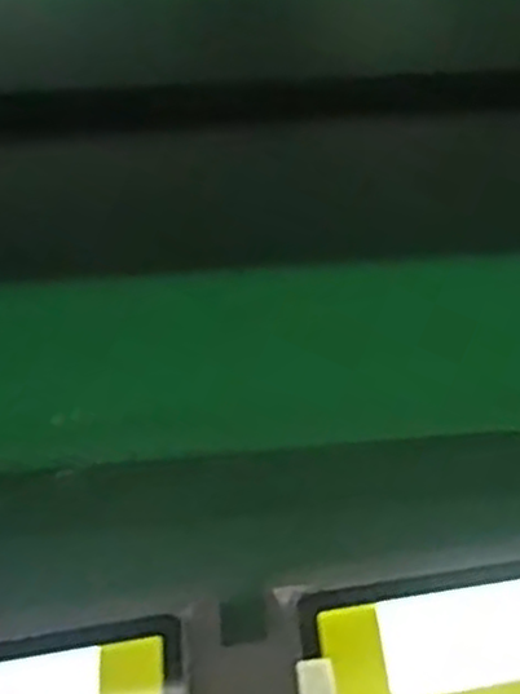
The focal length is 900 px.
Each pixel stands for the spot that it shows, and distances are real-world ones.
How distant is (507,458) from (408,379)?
4.14 inches

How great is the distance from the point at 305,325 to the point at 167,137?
0.707ft

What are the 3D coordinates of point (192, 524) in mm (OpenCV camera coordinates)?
(-32, 86, 454)

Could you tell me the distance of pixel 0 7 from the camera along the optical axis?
35.71 inches

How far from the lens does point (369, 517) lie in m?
0.452

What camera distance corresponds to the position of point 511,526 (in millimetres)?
434

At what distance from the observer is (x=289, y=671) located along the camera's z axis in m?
0.364

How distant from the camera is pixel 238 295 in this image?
1.924 feet

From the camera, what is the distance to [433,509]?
0.450 m

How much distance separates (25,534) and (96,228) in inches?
12.70

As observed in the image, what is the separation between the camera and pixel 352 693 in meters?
0.355

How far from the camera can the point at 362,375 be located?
21.98 inches

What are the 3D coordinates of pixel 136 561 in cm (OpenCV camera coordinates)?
(-5.7, 10.1, 44.3)

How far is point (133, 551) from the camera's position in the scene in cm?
44.6

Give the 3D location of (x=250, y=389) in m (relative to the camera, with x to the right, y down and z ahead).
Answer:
(-0.004, 0.026, 0.553)
